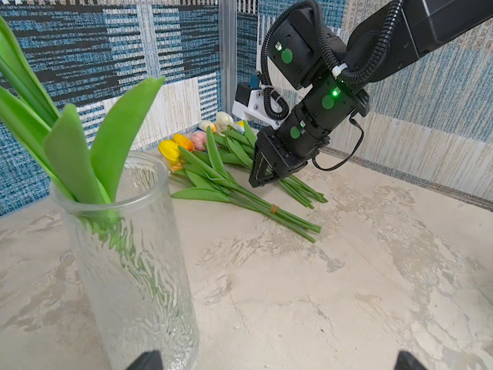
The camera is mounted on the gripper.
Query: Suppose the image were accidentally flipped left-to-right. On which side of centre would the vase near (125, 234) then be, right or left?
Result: Right
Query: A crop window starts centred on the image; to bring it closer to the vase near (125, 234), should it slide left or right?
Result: Left
